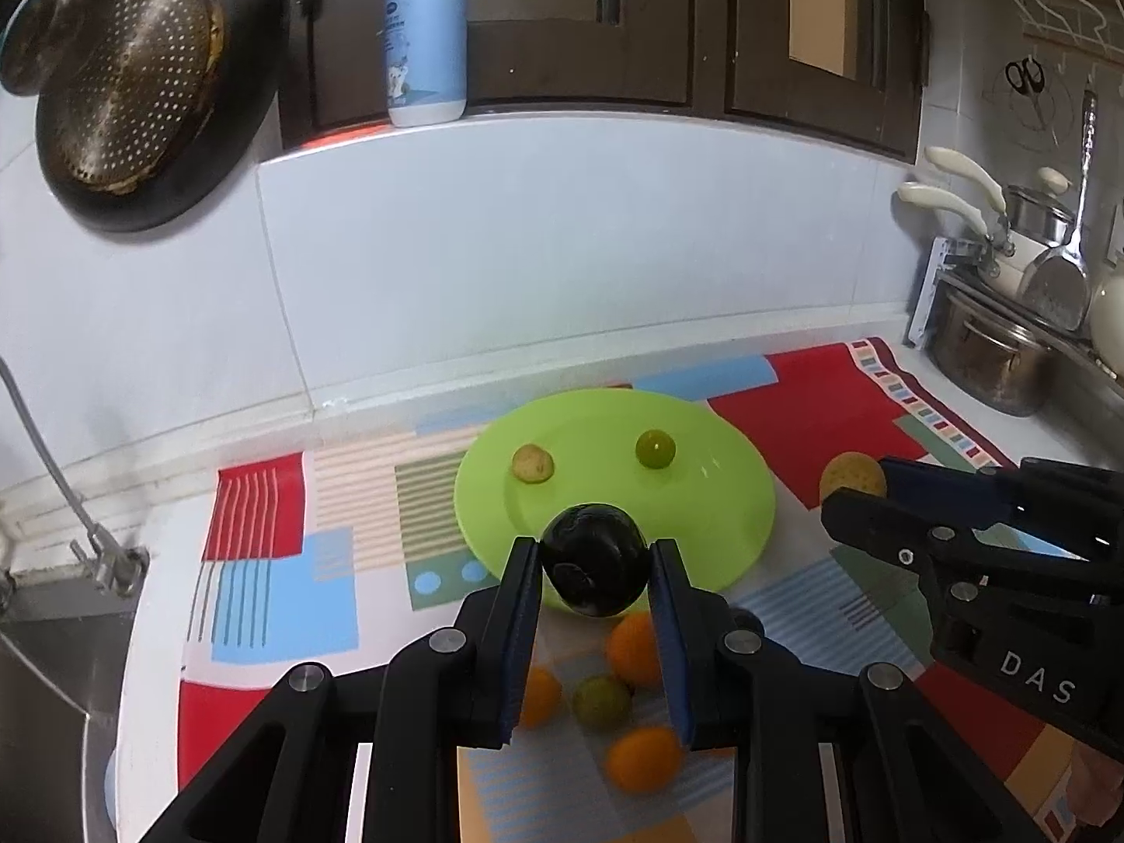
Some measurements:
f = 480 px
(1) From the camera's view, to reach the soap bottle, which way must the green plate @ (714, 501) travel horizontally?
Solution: Left.
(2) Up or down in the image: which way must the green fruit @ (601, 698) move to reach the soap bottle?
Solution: Up.
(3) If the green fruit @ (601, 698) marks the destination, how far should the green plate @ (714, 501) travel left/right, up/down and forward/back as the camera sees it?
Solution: Left 80 millimetres, down 75 millimetres, back 126 millimetres.
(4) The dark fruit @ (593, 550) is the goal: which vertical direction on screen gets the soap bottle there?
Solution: Down.
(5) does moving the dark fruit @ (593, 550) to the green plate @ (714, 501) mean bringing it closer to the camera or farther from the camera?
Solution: Farther.
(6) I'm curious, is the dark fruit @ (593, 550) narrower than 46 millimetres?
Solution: Yep.
